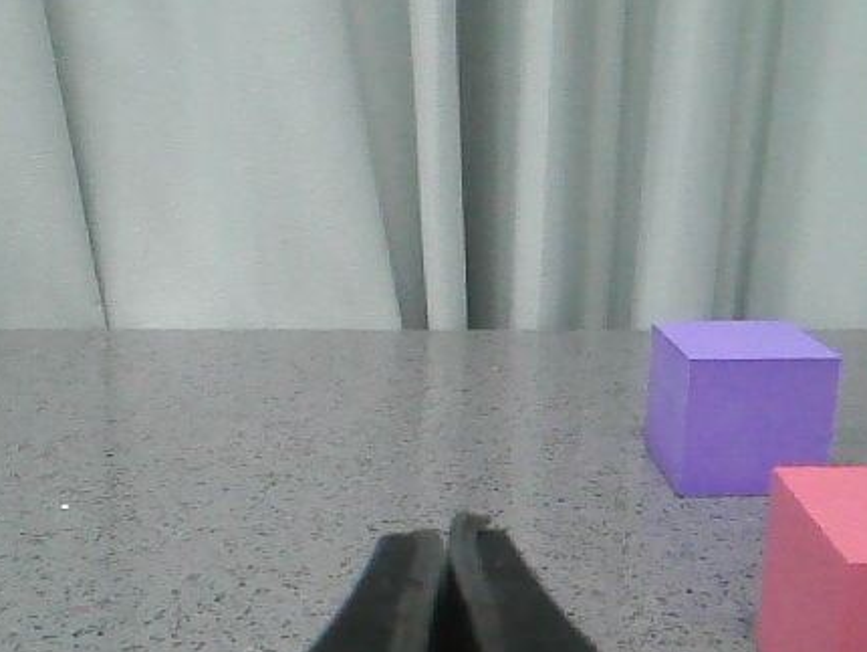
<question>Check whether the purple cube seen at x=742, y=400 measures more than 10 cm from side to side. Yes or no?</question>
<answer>no</answer>
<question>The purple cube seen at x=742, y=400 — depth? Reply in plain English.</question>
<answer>In camera coordinates, the purple cube seen at x=742, y=400 has a depth of 39.9 cm.</answer>
